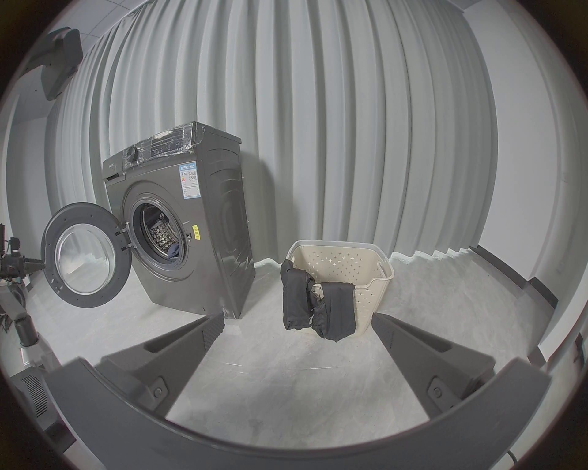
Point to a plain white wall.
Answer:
(533,153)

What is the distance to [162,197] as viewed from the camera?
0.47m

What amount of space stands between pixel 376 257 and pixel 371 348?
15.61 inches

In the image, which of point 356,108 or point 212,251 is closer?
point 212,251

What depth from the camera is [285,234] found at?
43.98 inches

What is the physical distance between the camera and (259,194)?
102.7cm

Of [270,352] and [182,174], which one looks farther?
[270,352]

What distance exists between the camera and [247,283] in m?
0.88

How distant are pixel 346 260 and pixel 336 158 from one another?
611 millimetres

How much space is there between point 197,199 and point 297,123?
76.9 centimetres

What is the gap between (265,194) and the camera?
1.02 m

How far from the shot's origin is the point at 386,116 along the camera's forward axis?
790mm

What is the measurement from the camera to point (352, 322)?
19.57 inches

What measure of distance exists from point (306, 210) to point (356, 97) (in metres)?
0.80

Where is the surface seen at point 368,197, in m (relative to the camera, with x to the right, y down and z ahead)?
(0.489, -0.240, 0.987)

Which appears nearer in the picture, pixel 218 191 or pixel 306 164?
pixel 218 191

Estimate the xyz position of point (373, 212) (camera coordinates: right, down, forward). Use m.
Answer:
(0.544, -0.149, 1.021)

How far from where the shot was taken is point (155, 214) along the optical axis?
72.7 centimetres
